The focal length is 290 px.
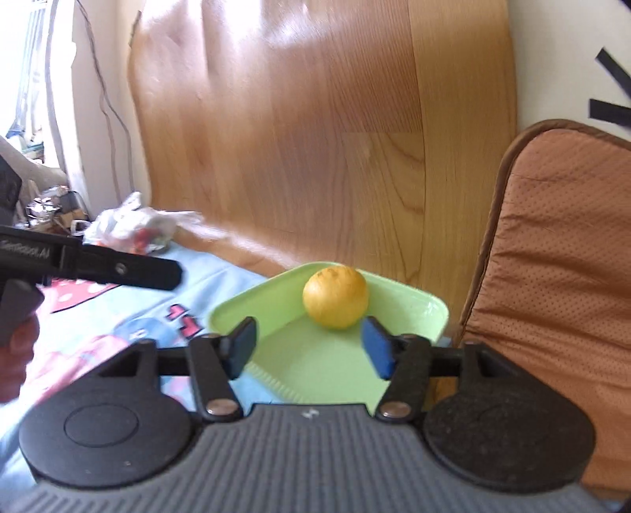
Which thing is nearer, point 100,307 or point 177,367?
point 177,367

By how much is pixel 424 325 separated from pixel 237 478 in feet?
0.824

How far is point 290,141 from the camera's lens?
34.0cm

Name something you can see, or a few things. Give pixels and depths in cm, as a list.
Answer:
- green tray (311, 367): 25.6 cm
- yellow citrus fruit (335, 296): 27.8 cm

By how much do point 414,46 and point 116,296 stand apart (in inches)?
18.98

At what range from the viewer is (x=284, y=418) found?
5.4cm

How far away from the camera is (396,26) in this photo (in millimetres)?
195

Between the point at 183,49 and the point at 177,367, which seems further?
the point at 183,49

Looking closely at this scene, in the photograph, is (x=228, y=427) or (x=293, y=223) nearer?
(x=228, y=427)

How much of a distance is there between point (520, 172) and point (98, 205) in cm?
94.4

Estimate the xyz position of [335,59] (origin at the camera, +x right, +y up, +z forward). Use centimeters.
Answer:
(2.6, 19.7, 24.9)

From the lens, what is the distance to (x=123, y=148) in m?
0.685

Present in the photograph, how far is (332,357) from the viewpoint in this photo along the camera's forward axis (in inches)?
10.46

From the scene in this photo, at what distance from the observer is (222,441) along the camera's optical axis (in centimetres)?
4.4

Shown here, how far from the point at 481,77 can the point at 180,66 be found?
480mm

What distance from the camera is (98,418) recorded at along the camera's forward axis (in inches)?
1.61

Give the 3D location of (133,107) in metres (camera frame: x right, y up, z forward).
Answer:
(-0.451, 0.377, 0.585)

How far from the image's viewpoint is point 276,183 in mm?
393
